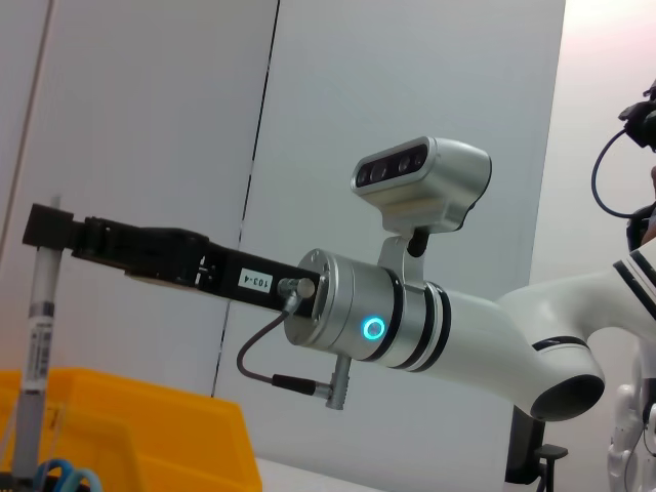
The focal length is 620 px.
<question>Work out how far the point at <513, 35> is from the camera's viewpoint. Tell me briefly.</question>
<answer>Somewhere near 0.822 meters.</answer>
<question>Work out how far the point at <322, 150> is from the camera's viewpoint. Tell me briefly.</question>
<answer>Somewhere near 0.886 meters.</answer>
<question>Work out how far the point at <154, 208> is from the camera's viewpoint. Tell me briefly.</question>
<answer>Somewhere near 0.707 meters.</answer>
<question>Work out how far the point at <589, 234> is from the camera's viewpoint. Tell me briefly.</question>
<answer>Somewhere near 2.359 meters.</answer>
